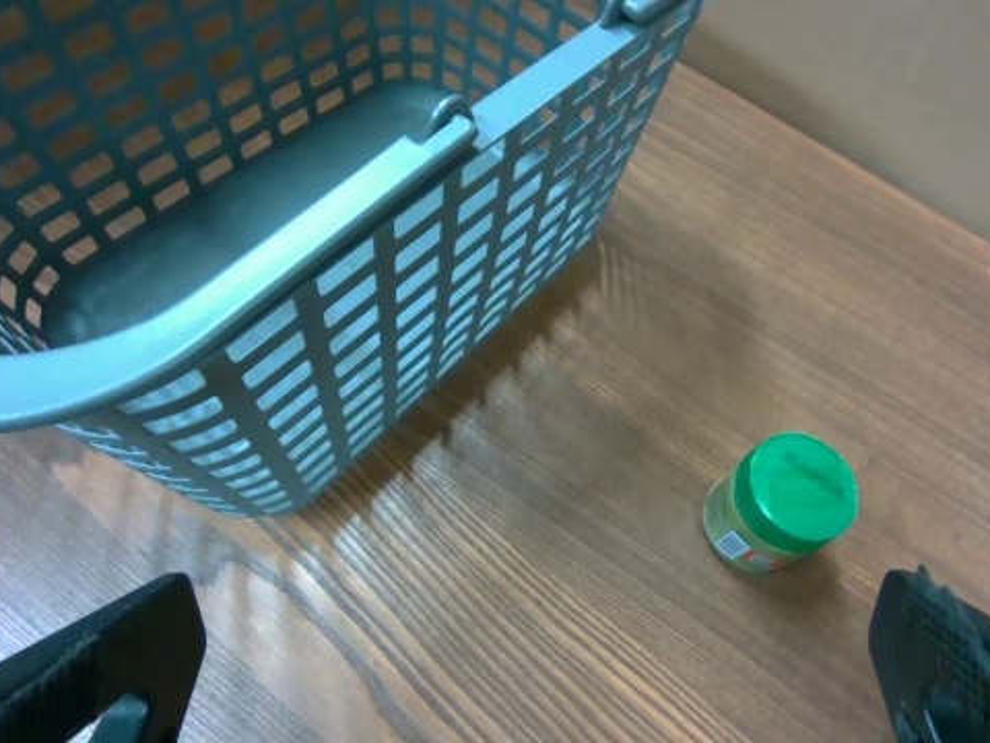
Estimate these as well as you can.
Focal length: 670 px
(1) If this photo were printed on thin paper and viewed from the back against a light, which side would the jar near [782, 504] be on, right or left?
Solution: Left
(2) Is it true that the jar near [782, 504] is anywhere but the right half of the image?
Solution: No
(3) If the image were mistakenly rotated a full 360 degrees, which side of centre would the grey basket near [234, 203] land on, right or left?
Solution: Left
